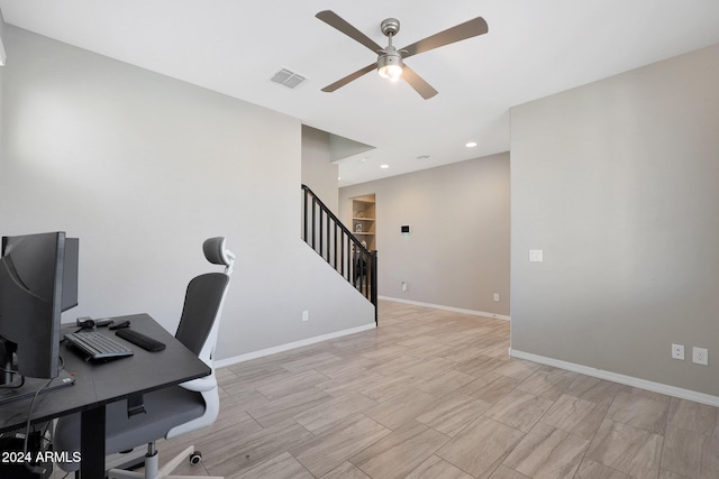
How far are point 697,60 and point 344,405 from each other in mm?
3878

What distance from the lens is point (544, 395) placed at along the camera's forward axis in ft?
8.50

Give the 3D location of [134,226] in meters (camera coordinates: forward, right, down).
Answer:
(2.74, -1.94, -0.12)

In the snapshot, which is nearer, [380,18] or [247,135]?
[380,18]

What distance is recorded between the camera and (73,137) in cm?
248

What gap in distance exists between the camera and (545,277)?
3287 mm

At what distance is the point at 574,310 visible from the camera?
3096 mm

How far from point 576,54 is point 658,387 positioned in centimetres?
283

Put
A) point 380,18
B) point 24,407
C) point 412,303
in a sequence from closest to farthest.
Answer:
point 24,407 → point 380,18 → point 412,303

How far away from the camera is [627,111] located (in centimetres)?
282

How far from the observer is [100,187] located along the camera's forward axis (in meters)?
2.58

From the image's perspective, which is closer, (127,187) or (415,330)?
(127,187)

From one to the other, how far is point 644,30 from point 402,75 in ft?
5.76

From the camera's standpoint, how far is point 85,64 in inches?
100

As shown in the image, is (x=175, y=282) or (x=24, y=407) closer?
(x=24, y=407)

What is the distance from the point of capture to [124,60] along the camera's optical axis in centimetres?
268

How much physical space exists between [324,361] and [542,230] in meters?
2.66

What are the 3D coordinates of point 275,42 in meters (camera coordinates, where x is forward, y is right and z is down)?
(2.41, -0.64, -1.50)

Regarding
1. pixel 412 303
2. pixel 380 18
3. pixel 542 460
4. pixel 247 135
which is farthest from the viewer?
pixel 412 303

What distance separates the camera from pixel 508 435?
2.03m

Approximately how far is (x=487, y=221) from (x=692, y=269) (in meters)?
3.02

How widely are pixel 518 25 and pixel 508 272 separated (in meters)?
3.83

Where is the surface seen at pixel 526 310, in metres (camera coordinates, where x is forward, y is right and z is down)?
(3.41, 1.79, 0.76)
